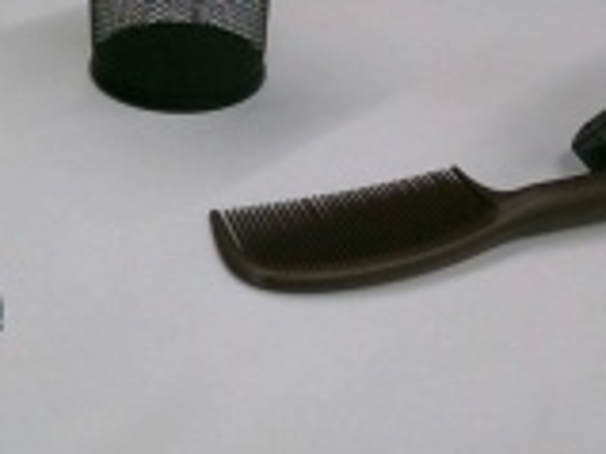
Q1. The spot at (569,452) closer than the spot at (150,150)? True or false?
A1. true

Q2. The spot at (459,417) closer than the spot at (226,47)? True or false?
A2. true

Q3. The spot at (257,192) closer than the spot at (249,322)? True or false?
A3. false

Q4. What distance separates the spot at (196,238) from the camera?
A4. The camera is separated from the spot at (196,238) by 0.303 metres.

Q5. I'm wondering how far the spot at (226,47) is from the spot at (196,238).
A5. Going straight from the spot at (196,238) to the spot at (226,47) covers 0.100 metres.

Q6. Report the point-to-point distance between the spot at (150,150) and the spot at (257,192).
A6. The vector from the spot at (150,150) to the spot at (257,192) has a length of 0.051 metres.

